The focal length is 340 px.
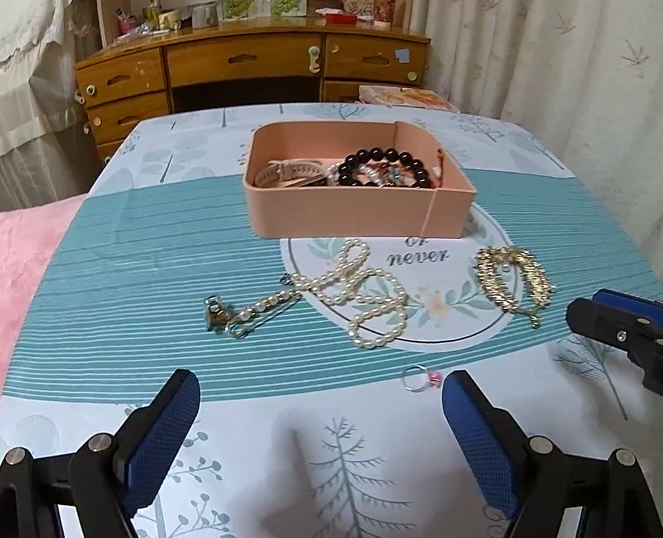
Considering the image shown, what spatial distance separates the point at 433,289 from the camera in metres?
0.23

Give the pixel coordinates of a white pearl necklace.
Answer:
(360, 291)

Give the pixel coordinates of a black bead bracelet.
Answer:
(385, 169)

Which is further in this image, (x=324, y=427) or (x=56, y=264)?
(x=56, y=264)

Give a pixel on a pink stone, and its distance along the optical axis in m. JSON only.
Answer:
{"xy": [420, 379], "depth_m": 0.185}

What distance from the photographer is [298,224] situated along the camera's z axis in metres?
0.25

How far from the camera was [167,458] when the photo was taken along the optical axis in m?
0.08

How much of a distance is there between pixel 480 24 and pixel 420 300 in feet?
3.05

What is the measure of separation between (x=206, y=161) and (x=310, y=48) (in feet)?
2.55

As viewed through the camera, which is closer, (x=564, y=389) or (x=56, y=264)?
(x=564, y=389)

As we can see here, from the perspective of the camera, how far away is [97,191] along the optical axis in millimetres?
300

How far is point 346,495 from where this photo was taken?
139mm

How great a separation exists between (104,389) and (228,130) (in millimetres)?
344

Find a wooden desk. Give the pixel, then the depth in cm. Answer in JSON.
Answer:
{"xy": [254, 62], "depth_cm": 87.7}

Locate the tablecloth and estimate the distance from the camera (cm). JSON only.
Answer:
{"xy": [128, 253], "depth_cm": 24.0}

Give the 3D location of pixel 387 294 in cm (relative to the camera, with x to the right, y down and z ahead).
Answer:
(3.8, 1.8, 22.7)

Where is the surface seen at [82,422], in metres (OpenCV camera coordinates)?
(-0.150, 0.091, 0.144)

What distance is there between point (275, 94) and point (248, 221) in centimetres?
90.5

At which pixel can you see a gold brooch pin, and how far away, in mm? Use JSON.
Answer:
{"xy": [248, 310], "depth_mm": 205}

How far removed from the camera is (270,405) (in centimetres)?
16.9

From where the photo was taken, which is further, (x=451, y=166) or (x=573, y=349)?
(x=451, y=166)

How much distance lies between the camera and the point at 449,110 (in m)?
0.80

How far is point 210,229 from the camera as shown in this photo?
0.26m
